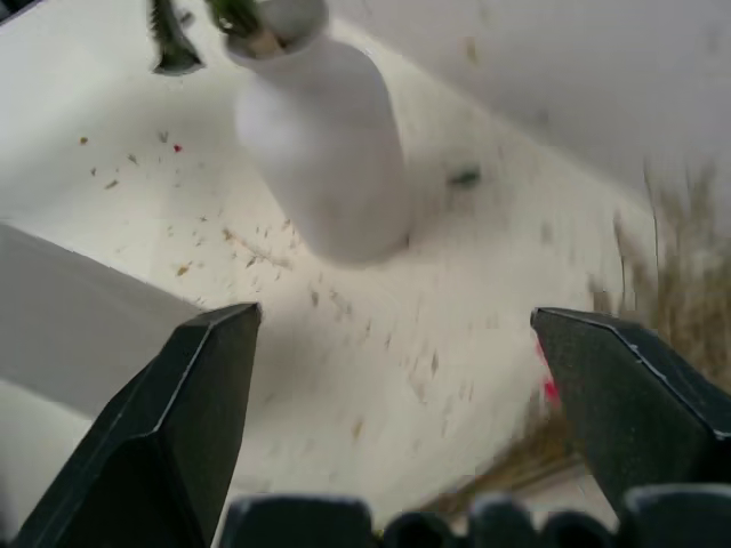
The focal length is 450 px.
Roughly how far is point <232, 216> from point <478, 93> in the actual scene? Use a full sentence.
As the crow flies, point <232, 216> to point <478, 93> is 8.0 inches.
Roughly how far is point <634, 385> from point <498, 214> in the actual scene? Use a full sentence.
As the crow flies, point <634, 385> to point <498, 214> is 8.9 inches.
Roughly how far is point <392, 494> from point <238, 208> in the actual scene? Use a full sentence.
As the crow flies, point <392, 494> to point <238, 208> is 8.5 inches.
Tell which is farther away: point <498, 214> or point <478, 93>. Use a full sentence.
Given point <498, 214> and point <478, 93>, the farther one from the lens is point <478, 93>.
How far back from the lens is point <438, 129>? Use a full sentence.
Point <438, 129> is at a depth of 12.8 inches.
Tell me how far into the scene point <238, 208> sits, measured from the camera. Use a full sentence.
In this image, the depth of point <238, 208> is roughly 12.8 inches.
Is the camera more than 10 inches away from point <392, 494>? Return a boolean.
false
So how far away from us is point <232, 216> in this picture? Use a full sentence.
The z-distance from the camera to point <232, 216> is 12.7 inches.
